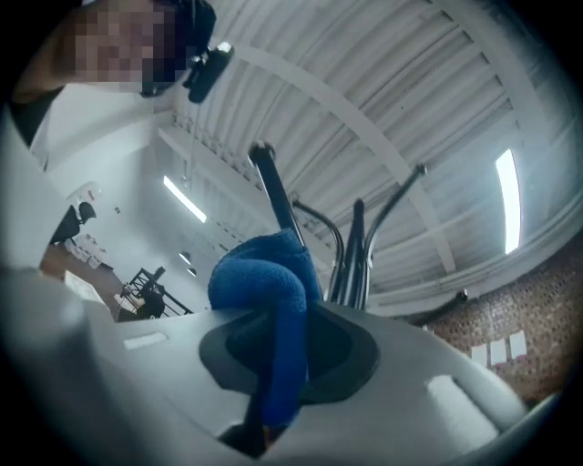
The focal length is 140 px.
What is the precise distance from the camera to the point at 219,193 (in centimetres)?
254.0

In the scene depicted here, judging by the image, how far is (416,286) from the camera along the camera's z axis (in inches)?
63.56

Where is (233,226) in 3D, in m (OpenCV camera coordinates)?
(-1.415, -0.105, 3.120)

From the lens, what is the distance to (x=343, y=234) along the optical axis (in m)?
1.999

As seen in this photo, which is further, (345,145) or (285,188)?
(285,188)

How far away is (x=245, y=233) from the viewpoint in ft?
10.209

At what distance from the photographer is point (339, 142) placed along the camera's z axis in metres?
1.231

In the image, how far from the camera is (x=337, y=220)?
6.180 ft

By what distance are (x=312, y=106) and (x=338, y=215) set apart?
133.1 cm

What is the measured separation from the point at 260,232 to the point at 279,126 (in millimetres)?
1978

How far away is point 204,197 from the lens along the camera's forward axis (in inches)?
113.06

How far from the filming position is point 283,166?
166.3 cm

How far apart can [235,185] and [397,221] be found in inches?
91.54

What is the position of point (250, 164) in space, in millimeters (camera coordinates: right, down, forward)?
(-631, -969, 1853)

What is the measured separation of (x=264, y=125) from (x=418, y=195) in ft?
6.055

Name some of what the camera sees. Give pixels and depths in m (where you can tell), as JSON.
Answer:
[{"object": "pole", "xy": [351, 264]}, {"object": "blue cloth", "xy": [273, 300], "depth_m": 0.090}]

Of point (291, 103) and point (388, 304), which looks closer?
point (291, 103)

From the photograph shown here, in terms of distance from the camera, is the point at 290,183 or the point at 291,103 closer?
the point at 291,103
